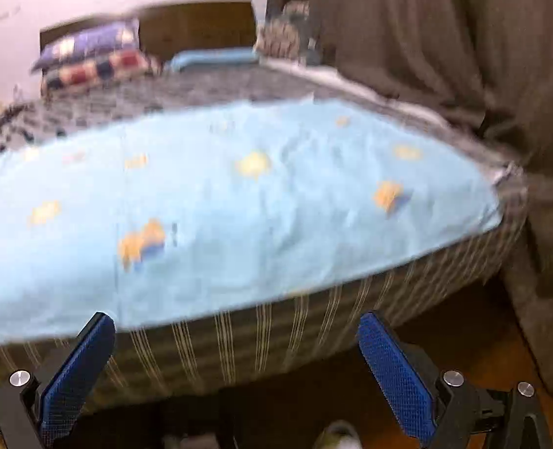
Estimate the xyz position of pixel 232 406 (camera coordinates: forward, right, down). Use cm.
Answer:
(57.2, -8.4, 39.9)

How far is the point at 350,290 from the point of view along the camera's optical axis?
0.321m

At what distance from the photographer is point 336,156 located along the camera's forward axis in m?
0.446

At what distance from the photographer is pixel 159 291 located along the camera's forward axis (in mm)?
253

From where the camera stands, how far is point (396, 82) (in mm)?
1082

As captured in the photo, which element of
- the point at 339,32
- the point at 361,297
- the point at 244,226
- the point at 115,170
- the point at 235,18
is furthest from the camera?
the point at 235,18

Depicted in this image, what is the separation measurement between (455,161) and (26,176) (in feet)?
2.576

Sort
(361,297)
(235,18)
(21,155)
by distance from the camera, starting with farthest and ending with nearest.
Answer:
(235,18) > (21,155) > (361,297)

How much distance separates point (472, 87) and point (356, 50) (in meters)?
0.589

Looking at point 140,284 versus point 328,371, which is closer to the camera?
point 140,284

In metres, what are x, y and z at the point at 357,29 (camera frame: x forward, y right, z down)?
(1.136, 0.398, -0.880)

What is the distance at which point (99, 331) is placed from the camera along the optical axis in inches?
3.46

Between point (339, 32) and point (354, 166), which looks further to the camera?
point (339, 32)

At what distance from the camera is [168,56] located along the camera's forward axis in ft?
5.510

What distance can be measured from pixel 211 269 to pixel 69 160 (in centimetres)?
41.2

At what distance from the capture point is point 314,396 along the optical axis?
0.606m

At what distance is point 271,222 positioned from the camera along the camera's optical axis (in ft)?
1.005

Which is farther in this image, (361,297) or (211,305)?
(361,297)

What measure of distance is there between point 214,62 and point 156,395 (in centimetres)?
172.3

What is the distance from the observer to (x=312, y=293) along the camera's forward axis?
0.298m

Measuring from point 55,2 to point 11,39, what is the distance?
0.403 meters

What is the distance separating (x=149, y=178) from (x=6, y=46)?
2156 mm

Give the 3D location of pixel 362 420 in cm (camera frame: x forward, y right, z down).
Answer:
(55.5, 20.9, 43.2)
